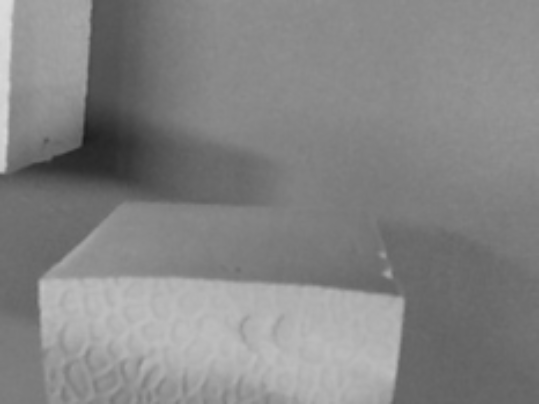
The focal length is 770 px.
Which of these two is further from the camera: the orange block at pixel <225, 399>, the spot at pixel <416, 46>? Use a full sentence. For the orange block at pixel <225, 399> versus the spot at pixel <416, 46>, the deeper object is the spot at pixel <416, 46>.
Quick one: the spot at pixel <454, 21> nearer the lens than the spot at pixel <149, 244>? no
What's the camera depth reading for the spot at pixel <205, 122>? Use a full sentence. The estimated depth of the spot at pixel <205, 122> from the camera is 23.1 centimeters.
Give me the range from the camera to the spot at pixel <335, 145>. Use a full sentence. The depth at the spot at pixel <335, 145> is 23.0 centimeters.
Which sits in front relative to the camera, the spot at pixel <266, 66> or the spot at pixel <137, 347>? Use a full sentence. For the spot at pixel <266, 66> versus the spot at pixel <137, 347>, closer to the camera is the spot at pixel <137, 347>.
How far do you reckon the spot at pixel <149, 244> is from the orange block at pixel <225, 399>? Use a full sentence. The estimated distance from the orange block at pixel <225, 399> to the spot at pixel <149, 244> is 3.2 centimeters.
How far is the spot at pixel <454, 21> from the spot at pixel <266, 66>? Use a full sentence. The 3D distance between the spot at pixel <454, 21> and the spot at pixel <266, 66> comes to 5.7 centimeters.
